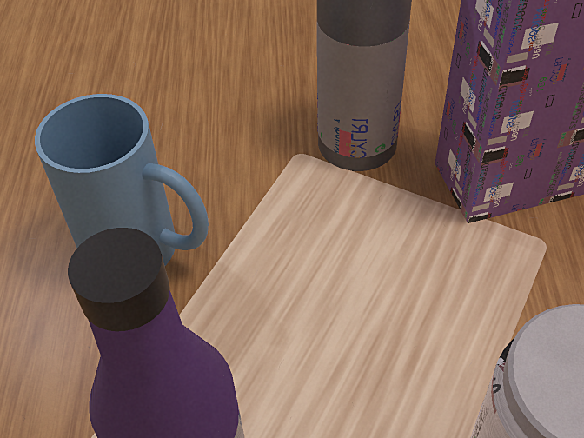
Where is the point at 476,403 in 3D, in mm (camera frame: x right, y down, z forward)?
(111, 111, 464)

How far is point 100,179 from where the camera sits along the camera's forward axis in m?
0.448

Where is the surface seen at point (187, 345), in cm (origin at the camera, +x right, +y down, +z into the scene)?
(-3.9, 4.8, 29.3)

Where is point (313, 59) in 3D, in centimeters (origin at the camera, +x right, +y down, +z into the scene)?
(1.9, -13.9, 67.2)

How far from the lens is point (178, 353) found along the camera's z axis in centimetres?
28.4

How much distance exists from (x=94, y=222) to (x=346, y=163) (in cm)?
19.8

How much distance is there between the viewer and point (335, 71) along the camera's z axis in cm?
51.9

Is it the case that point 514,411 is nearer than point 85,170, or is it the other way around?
point 514,411

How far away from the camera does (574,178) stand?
1.787ft

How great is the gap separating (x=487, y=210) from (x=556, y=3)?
6.77 inches

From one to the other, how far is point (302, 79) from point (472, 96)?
200 mm

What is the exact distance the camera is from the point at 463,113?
51.1 cm

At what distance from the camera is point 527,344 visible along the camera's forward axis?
0.327m

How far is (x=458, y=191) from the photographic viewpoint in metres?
0.553

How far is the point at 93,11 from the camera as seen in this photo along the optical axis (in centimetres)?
72.4

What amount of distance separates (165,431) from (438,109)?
40.8cm

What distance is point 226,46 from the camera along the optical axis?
2.253 feet

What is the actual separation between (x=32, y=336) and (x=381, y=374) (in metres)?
0.226

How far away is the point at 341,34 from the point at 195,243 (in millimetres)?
164
